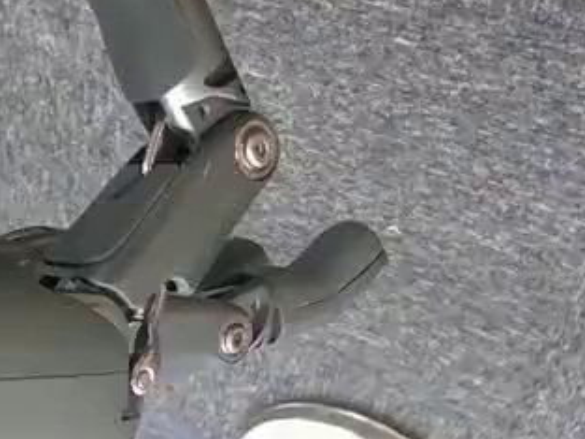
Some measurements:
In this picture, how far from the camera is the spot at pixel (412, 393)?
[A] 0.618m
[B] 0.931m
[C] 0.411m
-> [B] 0.931m
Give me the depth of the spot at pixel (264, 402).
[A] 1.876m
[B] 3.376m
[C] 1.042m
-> [C] 1.042m
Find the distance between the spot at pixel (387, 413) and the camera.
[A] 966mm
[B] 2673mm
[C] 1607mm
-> [A] 966mm
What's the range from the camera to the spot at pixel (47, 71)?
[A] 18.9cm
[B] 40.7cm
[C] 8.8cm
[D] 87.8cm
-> [D] 87.8cm
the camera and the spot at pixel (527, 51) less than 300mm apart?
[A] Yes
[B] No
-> [B] No
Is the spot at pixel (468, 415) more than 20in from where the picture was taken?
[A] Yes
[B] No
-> [A] Yes
